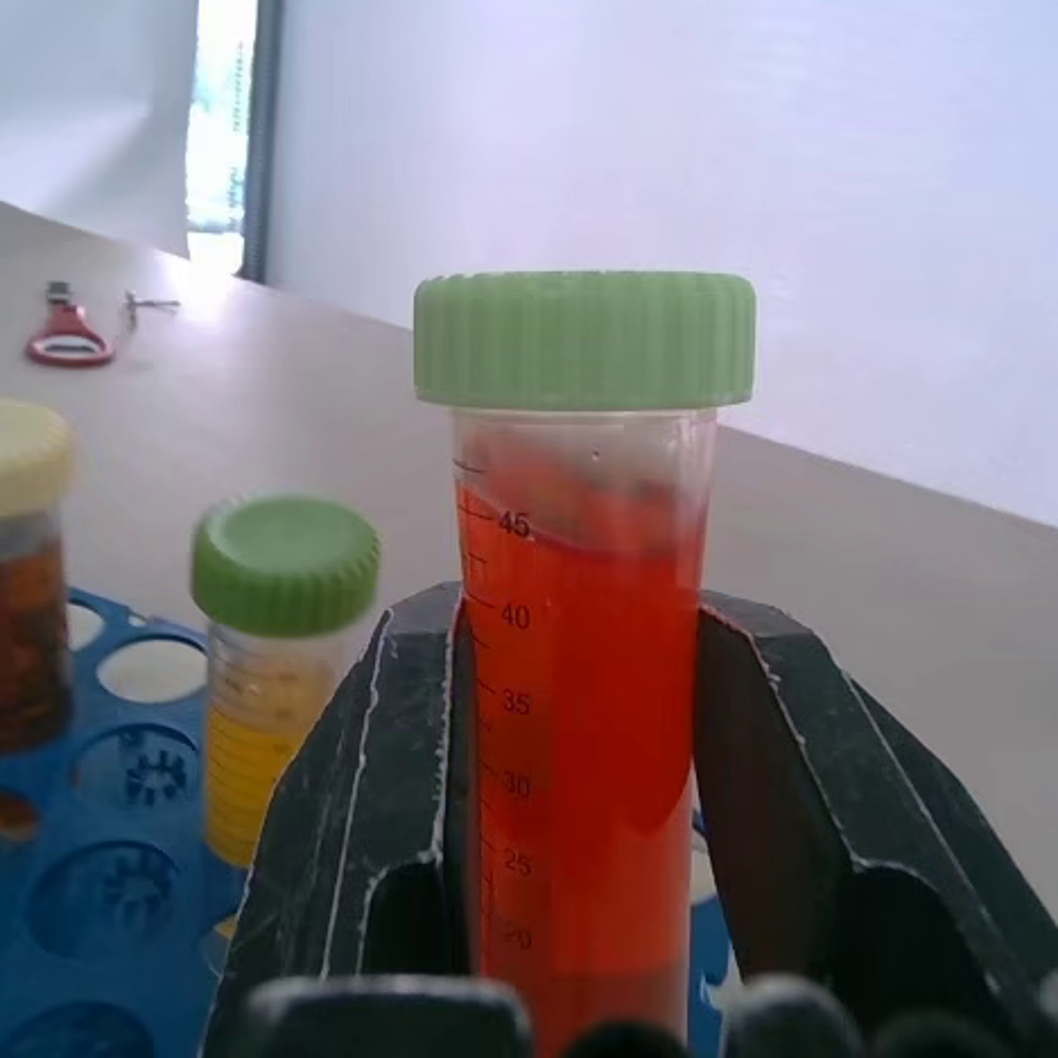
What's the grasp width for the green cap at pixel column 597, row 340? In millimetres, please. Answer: It's about 11mm across.
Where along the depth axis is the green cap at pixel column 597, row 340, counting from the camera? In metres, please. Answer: 0.08m or so.
